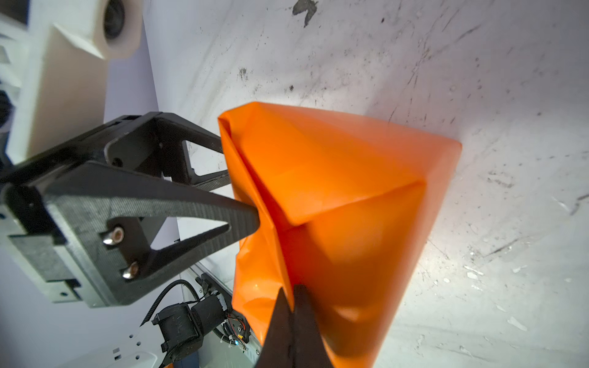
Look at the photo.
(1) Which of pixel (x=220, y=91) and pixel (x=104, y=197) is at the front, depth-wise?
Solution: pixel (x=104, y=197)
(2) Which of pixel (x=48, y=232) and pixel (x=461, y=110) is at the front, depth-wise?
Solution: pixel (x=48, y=232)
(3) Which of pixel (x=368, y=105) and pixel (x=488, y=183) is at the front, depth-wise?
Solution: pixel (x=488, y=183)
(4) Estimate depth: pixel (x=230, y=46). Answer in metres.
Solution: 0.309
